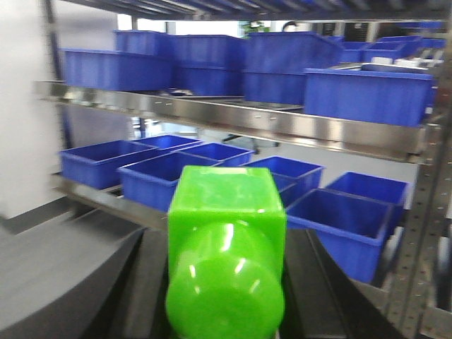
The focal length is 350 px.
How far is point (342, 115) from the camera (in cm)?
115.4
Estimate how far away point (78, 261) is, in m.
1.952
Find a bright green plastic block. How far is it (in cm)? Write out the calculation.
Pixel: (226, 205)
Opposite edges: (168, 251), (284, 254)
Apparent size = √((284 - 168)² + (254 - 251)²) = 116 px
Physical size ≈ 3.0 cm
Distance = focal length × physical size / apparent size = 350 × 3.0 / 116 = 9.1 cm
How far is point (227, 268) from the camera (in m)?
0.082
